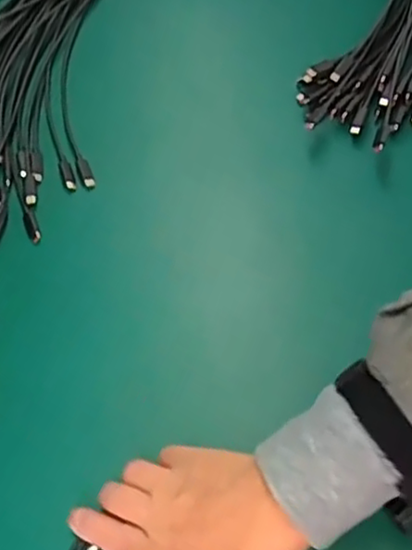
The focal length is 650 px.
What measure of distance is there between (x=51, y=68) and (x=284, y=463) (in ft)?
1.498

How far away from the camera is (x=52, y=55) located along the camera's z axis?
0.639 metres

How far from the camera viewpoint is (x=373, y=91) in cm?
57.5

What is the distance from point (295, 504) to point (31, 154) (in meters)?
0.386

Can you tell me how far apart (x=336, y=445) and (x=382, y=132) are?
11.78 inches

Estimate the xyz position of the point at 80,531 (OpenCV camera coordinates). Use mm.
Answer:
(-76, 154, 407)

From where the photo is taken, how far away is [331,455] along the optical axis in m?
0.344

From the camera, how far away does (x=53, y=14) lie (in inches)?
26.14

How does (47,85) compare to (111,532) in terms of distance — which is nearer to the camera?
(111,532)

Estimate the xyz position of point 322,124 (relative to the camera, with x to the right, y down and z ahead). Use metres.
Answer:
(0.103, -0.133, 0.568)

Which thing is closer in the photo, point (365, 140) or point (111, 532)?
point (111, 532)

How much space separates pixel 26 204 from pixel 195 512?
11.97 inches

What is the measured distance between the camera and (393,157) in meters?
0.572

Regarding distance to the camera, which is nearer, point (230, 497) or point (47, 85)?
point (230, 497)

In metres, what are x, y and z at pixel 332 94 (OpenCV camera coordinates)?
(0.116, -0.165, 0.586)

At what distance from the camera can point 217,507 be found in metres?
0.374

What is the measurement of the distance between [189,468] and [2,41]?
0.463m

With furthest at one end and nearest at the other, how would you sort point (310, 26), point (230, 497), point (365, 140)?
point (310, 26) → point (365, 140) → point (230, 497)

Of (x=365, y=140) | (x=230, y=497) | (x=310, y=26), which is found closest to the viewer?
(x=230, y=497)

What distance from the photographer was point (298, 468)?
0.349 m

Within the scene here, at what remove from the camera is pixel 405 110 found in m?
0.569

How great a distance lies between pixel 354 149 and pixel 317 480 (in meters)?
0.323

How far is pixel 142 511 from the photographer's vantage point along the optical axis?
399mm
